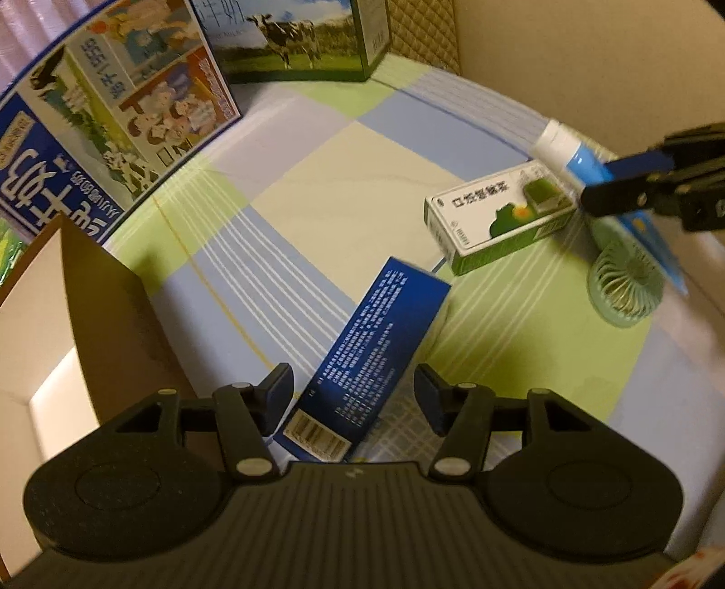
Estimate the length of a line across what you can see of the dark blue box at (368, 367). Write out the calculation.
Real size ≈ 3.8 cm
Edges: (332, 345), (396, 385)
Size in the image = √((396 - 332)² + (385 - 345)²) = 75 px
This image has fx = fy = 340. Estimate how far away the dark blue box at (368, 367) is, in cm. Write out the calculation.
Depth = focal length × real size / size in the image = 340 × 3.8 / 75 = 17.2 cm
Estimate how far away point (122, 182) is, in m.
0.30
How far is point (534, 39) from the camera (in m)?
0.56
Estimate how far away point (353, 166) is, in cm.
30.8
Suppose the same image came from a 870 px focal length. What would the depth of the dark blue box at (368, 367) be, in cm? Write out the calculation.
Depth = focal length × real size / size in the image = 870 × 3.8 / 75 = 44.1 cm
